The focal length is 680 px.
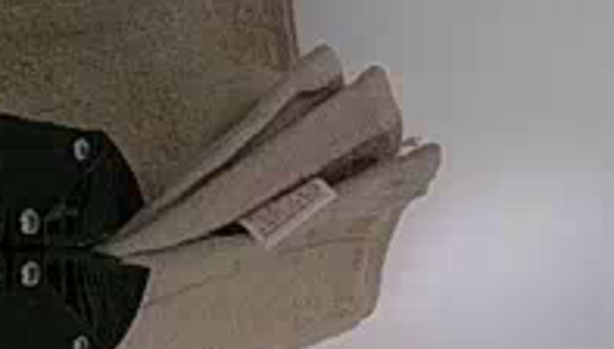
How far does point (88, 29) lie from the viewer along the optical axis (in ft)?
0.95

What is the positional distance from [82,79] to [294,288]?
0.14m

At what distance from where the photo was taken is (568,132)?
41.4cm

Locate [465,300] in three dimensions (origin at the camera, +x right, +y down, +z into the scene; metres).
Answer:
(0.100, 0.079, 0.414)

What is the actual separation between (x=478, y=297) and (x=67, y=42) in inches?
10.85

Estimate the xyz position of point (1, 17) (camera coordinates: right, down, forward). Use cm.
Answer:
(-11.6, -5.9, 27.8)

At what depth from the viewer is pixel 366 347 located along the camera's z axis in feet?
1.29

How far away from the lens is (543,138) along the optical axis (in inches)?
16.06

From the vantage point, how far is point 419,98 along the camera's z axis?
14.39 inches

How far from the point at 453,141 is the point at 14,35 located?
22.3 centimetres

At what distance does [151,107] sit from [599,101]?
27.8cm

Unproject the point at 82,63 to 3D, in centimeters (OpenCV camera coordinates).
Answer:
(-9.0, -4.4, 29.0)

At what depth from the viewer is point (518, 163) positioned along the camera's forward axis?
0.40m

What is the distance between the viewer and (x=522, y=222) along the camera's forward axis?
1.370ft

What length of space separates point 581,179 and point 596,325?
12.2 centimetres

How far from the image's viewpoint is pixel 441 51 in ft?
1.19

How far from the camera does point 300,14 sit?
12.93 inches
